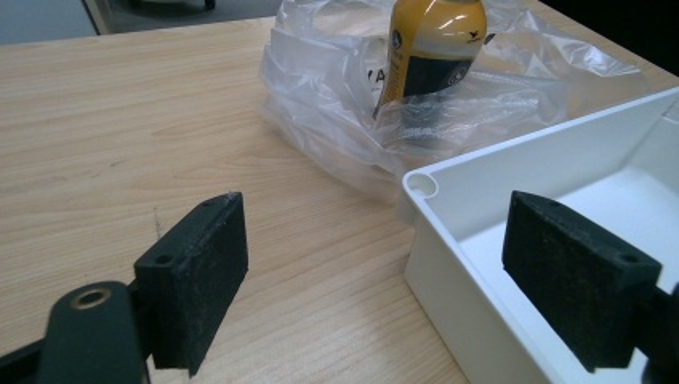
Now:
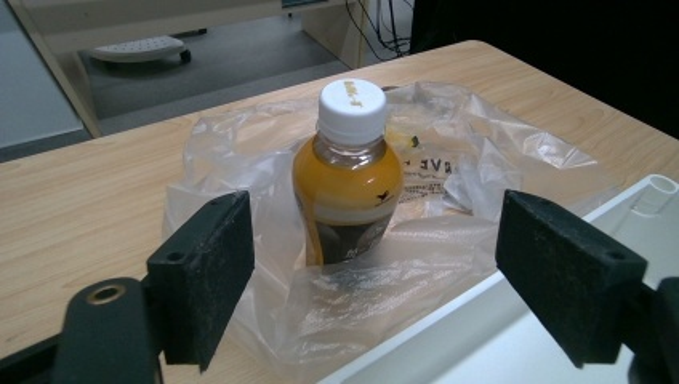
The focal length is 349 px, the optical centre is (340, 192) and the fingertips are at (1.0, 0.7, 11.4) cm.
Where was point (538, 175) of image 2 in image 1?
[580, 87]
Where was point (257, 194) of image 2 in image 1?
[346, 51]
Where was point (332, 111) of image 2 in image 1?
out of view
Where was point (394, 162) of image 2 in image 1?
[482, 10]
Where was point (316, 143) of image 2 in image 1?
out of view
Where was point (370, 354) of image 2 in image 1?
[454, 159]
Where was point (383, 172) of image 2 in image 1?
[475, 11]
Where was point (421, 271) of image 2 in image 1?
[495, 106]
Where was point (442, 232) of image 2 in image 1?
[513, 77]
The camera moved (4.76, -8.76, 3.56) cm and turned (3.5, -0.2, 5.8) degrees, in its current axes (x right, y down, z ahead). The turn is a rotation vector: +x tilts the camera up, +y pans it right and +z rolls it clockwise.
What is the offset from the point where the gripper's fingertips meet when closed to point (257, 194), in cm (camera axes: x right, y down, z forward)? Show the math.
Match in image 1: (346, 51)
Lens distortion: small
Corrected for the turn = (346, 51) rotated by (-3.5, 0.2, -5.8) degrees = (334, 75)
Disparity in y = 75 - 194 = -119 px
Pixels from centre = 75 - 192 = -117 px
Depth = (focal length × move down - pixels from centre × move ahead) / disparity = (349 × (-8.76) - (-117) × 3.56) / (-119) = (-3057.24 - (-416.52)) / (-119) = -2640.72 / (-119) = 22.2 cm
Right of the camera = (x - centre x) × depth / focal length = (257 - 340) × 22.2 / 349 = -5.3 cm
Down from the camera = (y - centre y) × depth / focal length = (194 - 192) × 22.2 / 349 = 0.1 cm
From the fingertips = (right, down, depth) - fingertips = (-5.3, 0.1, 22.2) - (1.0, 0.7, 11.4) = (-6.3, -0.6, 10.8) cm
Would the fingertips close on that exact spot? no
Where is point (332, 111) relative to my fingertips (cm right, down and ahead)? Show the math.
Match in image 1: out of view, so can't triangulate
Depth ≈ 14.6 cm
Right of the camera = (x - centre x) × depth / focal length = (332 - 340) × 14.6 / 349 = -0.3 cm
Down from the camera = (y - centre y) × depth / focal length = (111 - 192) × 14.6 / 349 = -3.4 cm
From the fingertips = (right, down, depth) - fingertips = (-0.3, -3.4, 14.6) - (1.0, 0.7, 11.4) = (-1.3, -4.1, 3.2) cm
Would the fingertips close on that exact spot? no
